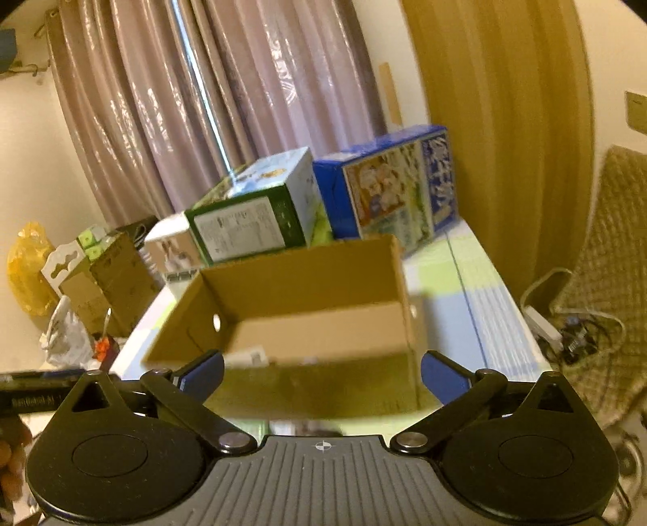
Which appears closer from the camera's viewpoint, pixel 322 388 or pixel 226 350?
pixel 322 388

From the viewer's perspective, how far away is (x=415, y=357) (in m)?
0.265

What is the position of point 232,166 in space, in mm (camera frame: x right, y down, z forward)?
(-460, -572, 1411)

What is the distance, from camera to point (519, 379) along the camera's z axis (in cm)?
31.4

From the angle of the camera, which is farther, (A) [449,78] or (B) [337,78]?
(B) [337,78]

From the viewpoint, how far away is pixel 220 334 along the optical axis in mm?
522

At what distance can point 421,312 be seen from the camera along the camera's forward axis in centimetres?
46.4

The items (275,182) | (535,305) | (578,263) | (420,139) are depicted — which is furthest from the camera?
(535,305)

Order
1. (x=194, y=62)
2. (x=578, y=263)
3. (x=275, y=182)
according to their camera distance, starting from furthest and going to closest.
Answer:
(x=194, y=62)
(x=578, y=263)
(x=275, y=182)

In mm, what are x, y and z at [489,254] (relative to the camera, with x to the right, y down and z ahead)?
(455, -68, 738)

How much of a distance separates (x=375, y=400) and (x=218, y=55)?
1.550 metres

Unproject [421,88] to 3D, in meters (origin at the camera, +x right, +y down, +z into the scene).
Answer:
(0.211, -0.409, 0.530)

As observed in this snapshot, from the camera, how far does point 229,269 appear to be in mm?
488

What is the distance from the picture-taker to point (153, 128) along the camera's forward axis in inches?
51.27

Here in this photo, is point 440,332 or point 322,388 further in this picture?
point 440,332

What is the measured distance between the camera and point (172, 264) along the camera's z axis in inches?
23.56

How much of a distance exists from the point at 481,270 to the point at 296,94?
117.1 centimetres

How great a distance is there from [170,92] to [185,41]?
0.290 m

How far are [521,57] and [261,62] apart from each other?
1149 mm

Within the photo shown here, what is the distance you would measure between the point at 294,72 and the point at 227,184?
981 millimetres

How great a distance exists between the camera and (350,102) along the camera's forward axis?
1.256 m

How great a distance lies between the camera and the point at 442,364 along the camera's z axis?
104 millimetres

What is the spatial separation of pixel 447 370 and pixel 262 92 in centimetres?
151.8
